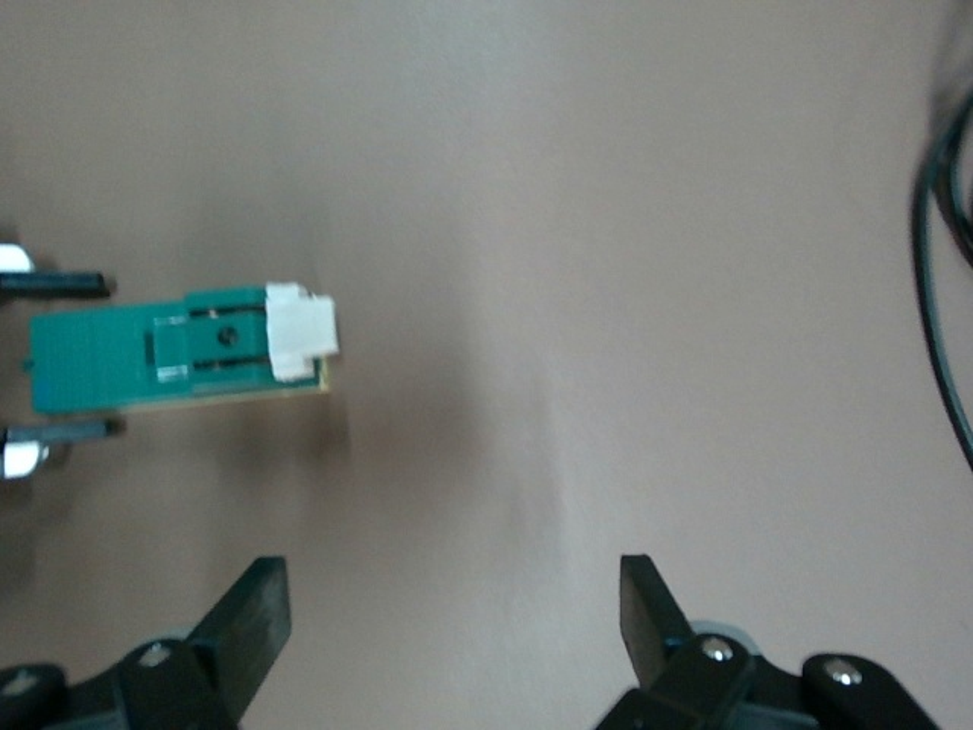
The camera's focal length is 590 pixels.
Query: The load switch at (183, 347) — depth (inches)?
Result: 9.8 inches
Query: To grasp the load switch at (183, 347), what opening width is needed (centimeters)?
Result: 4.3 centimeters
